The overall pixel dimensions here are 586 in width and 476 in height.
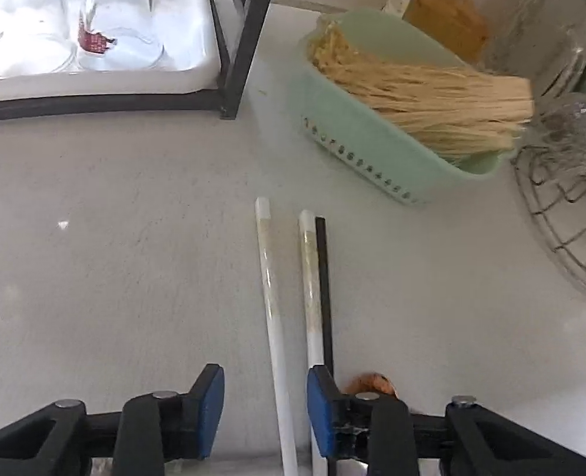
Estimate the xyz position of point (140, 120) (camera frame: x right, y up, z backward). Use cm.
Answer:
(-9.1, 7.2, -25.0)

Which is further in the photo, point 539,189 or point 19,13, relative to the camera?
point 539,189

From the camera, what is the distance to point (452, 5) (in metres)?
0.299

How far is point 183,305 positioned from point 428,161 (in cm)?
14.2

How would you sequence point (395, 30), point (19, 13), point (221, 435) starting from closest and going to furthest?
point (221, 435) → point (19, 13) → point (395, 30)

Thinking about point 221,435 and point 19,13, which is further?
point 19,13

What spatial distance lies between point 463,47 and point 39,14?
1.042 ft

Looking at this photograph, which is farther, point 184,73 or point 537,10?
point 537,10

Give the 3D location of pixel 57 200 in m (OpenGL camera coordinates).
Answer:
(-0.121, 0.022, -0.206)

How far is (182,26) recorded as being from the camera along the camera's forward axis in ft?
0.947

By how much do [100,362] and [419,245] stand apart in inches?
7.60

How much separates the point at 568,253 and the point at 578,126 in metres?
0.108

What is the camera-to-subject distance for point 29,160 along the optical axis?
0.697 feet

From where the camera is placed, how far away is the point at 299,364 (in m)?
0.203

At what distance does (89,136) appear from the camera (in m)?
0.232

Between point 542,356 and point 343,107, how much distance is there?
0.677 ft

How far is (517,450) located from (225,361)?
0.467 ft

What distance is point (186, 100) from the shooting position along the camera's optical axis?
0.253 metres

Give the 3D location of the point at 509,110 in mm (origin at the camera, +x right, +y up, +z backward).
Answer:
(131, 79, -236)

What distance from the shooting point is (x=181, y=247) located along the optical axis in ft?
0.706

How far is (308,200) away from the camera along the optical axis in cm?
25.6

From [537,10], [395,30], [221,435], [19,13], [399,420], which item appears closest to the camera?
[399,420]

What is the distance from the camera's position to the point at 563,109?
0.295 meters
